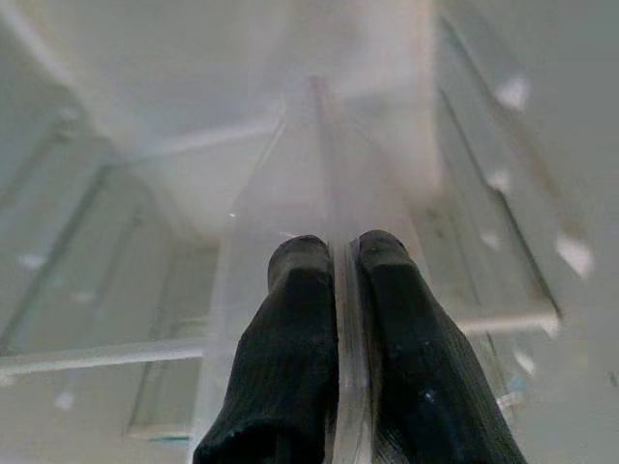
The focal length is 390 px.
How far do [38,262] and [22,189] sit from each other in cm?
6.3

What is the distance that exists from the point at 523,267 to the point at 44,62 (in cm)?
41.6

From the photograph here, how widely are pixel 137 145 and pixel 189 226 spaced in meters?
0.13

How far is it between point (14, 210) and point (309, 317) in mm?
357

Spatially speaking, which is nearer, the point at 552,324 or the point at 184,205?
the point at 552,324

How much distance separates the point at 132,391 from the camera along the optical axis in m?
0.43

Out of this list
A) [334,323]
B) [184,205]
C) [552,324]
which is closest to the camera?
[334,323]

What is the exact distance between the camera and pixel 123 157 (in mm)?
418

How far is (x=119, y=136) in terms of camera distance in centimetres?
40.0

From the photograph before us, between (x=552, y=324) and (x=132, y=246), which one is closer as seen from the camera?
(x=552, y=324)

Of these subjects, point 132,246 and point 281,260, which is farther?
point 132,246

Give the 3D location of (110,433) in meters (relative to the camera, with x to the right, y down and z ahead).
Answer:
(-0.200, 0.208, 0.394)

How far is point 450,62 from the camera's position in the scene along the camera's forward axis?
290mm

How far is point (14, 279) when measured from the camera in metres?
0.32

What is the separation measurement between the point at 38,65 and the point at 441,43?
0.35m

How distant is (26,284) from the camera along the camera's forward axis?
1.061ft

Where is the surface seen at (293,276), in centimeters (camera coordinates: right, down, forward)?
(-0.3, 0.9, 7.2)

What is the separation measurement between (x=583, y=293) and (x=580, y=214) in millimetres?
33

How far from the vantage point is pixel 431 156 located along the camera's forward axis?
0.39m

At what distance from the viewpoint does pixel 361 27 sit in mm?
310

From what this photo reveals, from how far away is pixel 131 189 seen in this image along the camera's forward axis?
44.8 centimetres

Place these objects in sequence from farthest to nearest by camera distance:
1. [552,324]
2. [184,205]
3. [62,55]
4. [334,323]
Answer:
[184,205], [62,55], [552,324], [334,323]

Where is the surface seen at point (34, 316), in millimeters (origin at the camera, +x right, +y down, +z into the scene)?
(-228, 74, 325)
